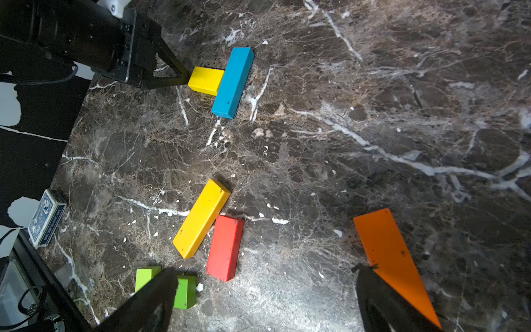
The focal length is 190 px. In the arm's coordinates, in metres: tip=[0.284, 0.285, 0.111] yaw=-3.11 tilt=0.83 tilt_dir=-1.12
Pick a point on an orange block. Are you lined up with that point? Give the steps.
Orange block: at (382, 240)
Spot straight below the gripper: (305, 253)
Offset right in the picture ≈ 0.065 m
Offset up in the picture ≈ 0.014 m
Picture right, in the arm's axes = (cos(yaw), sin(yaw)) = (cos(-3.11), sin(-3.11)) = (-1.000, -0.032)
Picture up, in the arm's axes = (-sin(yaw), cos(yaw)) = (0.032, -1.000)
Move = offset right · picture right + offset up · picture up = 0.065 · (-1.000, -0.032) + 0.014 · (0.032, -1.000) = (-0.065, -0.016) m
Goal = tip + move = (0.284, 0.285) + (-0.065, -0.016) = (0.219, 0.269) m
Distance to move = √((-0.065)² + (-0.016)²) = 0.067 m
Lined up (within 0.02 m)? 0.067 ≥ 0.02, so no
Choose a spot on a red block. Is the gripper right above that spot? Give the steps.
Red block: at (224, 248)
Spot straight below the gripper: (305, 253)
Offset right in the picture ≈ -0.085 m
Offset up in the picture ≈ 0.002 m
Picture right, in the arm's axes = (cos(yaw), sin(yaw)) = (cos(-3.11), sin(-3.11)) = (-1.000, -0.032)
Picture up, in the arm's axes = (-sin(yaw), cos(yaw)) = (0.032, -1.000)
Move = offset right · picture right + offset up · picture up = -0.085 · (-1.000, -0.032) + 0.002 · (0.032, -1.000) = (0.085, 0.001) m
Goal = tip + move = (0.284, 0.285) + (0.085, 0.001) = (0.369, 0.286) m
Distance to move = √(0.085² + 0.001²) = 0.085 m
Lined up (within 0.02 m)? 0.085 ≥ 0.02, so no
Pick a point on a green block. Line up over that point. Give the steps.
Green block: at (185, 296)
Spot straight below the gripper: (305, 253)
Offset right in the picture ≈ -0.136 m
Offset up in the picture ≈ -0.049 m
Picture right, in the arm's axes = (cos(yaw), sin(yaw)) = (cos(-3.11), sin(-3.11)) = (-1.000, -0.032)
Picture up, in the arm's axes = (-sin(yaw), cos(yaw)) = (0.032, -1.000)
Move = offset right · picture right + offset up · picture up = -0.136 · (-1.000, -0.032) + (-0.049) · (0.032, -1.000) = (0.134, 0.053) m
Goal = tip + move = (0.284, 0.285) + (0.134, 0.053) = (0.418, 0.338) m
Distance to move = √(0.134² + 0.053²) = 0.144 m
Lined up to begin with (within 0.02 m)? 0.144 ≥ 0.02, so no
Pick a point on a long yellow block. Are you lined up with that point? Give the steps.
Long yellow block: at (214, 195)
Spot straight below the gripper: (305, 253)
Offset right in the picture ≈ -0.100 m
Offset up in the picture ≈ 0.056 m
Picture right, in the arm's axes = (cos(yaw), sin(yaw)) = (cos(-3.11), sin(-3.11)) = (-1.000, -0.032)
Picture up, in the arm's axes = (-sin(yaw), cos(yaw)) = (0.032, -1.000)
Move = offset right · picture right + offset up · picture up = -0.100 · (-1.000, -0.032) + 0.056 · (0.032, -1.000) = (0.102, -0.053) m
Goal = tip + move = (0.284, 0.285) + (0.102, -0.053) = (0.386, 0.232) m
Distance to move = √(0.102² + (-0.053)²) = 0.115 m
Lined up (within 0.02 m)? 0.115 ≥ 0.02, so no
